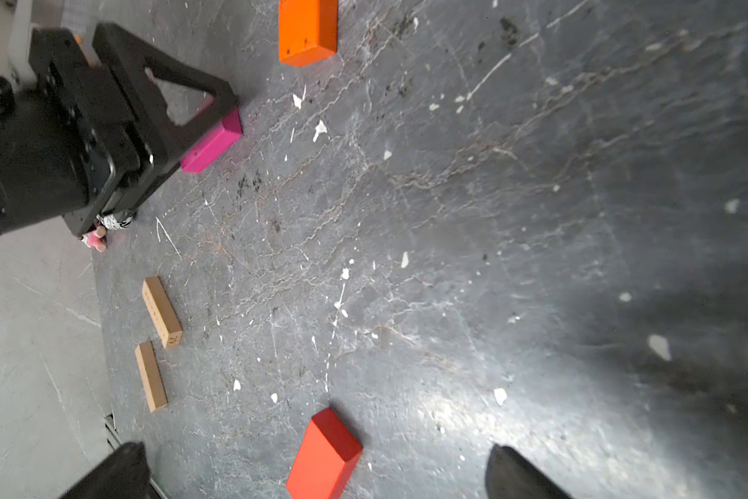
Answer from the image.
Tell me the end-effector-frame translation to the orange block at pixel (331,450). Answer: 0.4 cm right, 7.9 cm down and 6.2 cm forward
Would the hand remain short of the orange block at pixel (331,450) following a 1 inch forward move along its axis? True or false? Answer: true
